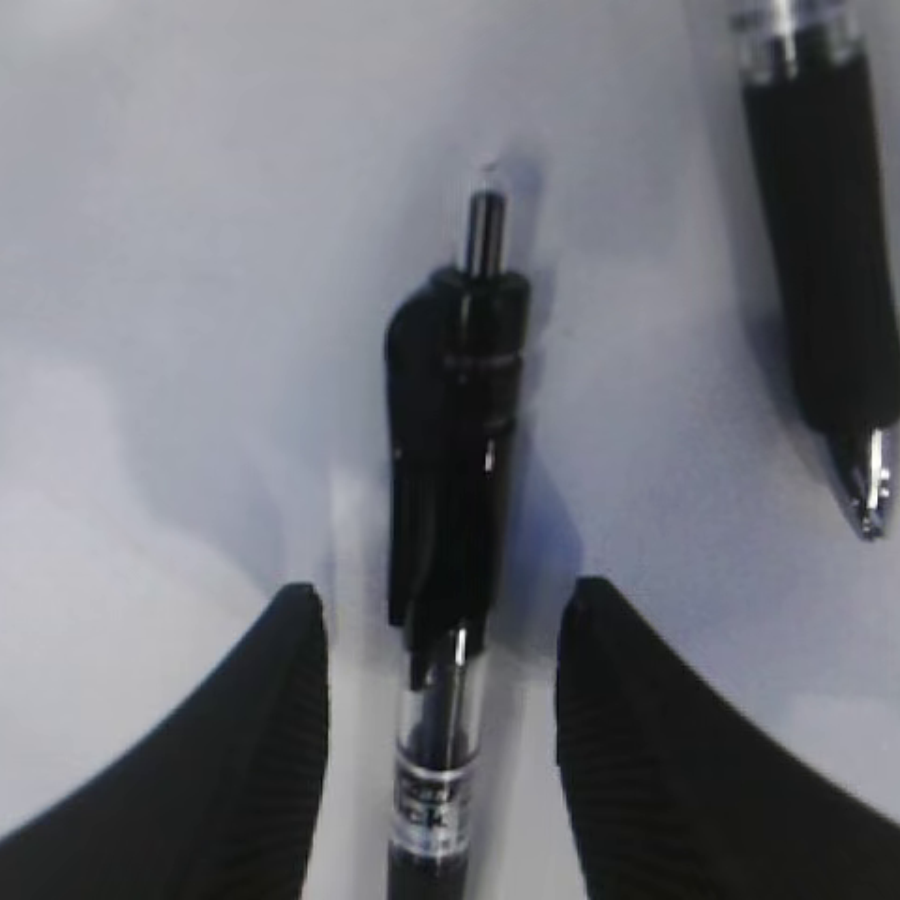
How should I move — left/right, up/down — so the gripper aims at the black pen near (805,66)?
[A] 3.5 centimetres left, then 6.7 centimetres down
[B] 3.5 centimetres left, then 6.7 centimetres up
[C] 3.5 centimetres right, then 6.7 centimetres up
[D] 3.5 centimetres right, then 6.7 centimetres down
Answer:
C
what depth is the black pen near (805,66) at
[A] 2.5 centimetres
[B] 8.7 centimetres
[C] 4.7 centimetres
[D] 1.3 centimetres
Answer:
B
